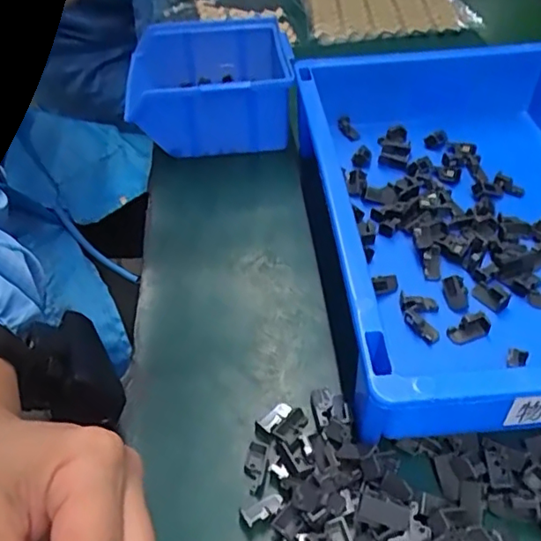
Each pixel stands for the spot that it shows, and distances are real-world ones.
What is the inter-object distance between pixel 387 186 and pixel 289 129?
10.4 cm

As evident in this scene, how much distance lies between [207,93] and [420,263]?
0.669 ft

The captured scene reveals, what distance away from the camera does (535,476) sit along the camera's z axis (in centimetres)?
27.4

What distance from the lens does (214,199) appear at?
441 millimetres

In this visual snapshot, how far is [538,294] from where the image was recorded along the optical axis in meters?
0.337

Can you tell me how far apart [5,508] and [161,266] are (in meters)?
0.223

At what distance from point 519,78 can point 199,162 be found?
26.0 centimetres

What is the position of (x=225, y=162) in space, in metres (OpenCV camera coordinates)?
(-0.037, -0.088, 0.470)

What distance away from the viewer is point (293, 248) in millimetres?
409

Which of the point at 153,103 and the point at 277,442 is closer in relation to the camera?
the point at 277,442

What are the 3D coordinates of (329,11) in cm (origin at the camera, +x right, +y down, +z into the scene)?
(6.8, -29.6, 65.7)

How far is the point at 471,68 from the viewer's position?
459 mm

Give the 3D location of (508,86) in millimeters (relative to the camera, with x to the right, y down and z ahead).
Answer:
(190, -146, 458)

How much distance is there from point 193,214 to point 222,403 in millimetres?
163

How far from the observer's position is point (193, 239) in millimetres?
407

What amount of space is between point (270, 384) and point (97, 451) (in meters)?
0.145

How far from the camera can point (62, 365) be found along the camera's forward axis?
27.3 cm

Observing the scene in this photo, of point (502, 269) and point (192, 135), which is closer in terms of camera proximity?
point (502, 269)

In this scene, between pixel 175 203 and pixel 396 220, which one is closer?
pixel 396 220

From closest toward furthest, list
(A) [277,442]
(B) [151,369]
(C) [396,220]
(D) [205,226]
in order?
(A) [277,442]
(B) [151,369]
(C) [396,220]
(D) [205,226]

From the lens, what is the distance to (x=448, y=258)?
0.360 m

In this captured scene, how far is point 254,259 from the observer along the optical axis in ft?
1.308

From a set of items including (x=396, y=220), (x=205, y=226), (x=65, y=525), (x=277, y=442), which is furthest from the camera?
(x=205, y=226)
